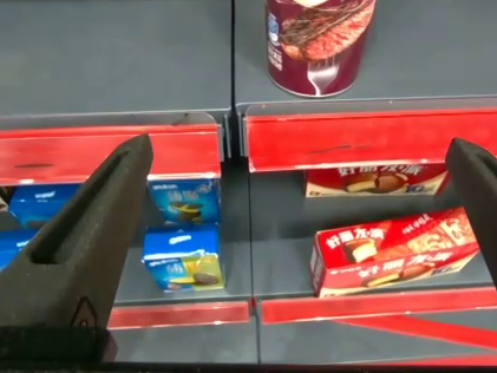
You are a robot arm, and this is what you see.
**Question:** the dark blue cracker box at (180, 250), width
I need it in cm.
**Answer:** 9.2

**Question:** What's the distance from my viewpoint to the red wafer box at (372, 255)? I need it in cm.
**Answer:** 49.3

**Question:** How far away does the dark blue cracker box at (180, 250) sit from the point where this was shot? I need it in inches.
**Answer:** 18.6

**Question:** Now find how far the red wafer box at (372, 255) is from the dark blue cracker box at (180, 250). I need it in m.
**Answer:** 0.241

